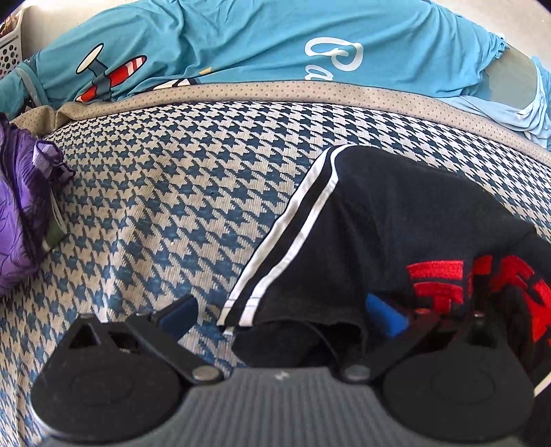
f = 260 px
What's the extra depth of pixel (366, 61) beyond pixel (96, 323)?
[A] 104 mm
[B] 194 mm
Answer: [B]
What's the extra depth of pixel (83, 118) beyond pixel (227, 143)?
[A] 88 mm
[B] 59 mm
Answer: [B]
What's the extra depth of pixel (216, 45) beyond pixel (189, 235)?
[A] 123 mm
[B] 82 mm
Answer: [B]
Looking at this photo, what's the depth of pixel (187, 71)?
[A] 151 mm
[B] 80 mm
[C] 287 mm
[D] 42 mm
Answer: [C]
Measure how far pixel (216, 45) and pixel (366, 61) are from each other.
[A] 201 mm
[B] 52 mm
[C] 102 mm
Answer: [A]
